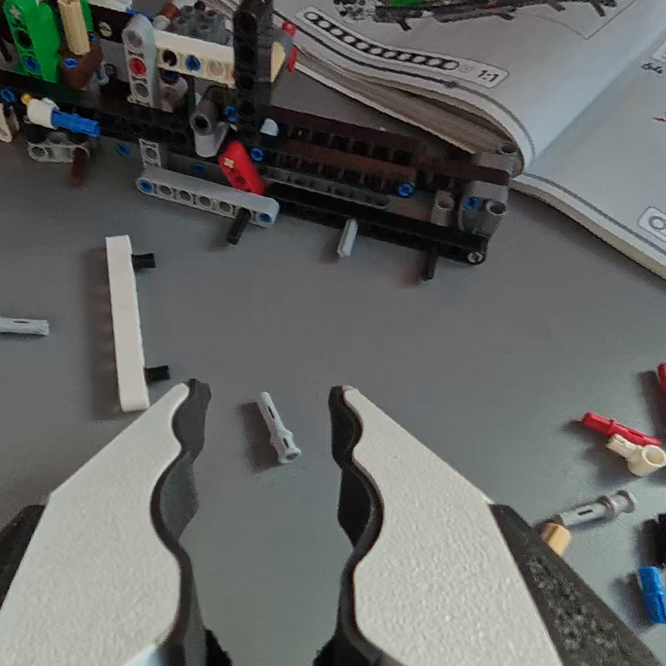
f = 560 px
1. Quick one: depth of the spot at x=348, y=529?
10.7 cm.
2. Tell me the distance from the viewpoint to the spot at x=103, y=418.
16.8 cm.
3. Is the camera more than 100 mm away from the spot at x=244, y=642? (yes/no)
Yes.
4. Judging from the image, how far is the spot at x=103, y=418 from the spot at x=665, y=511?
18.0 cm.
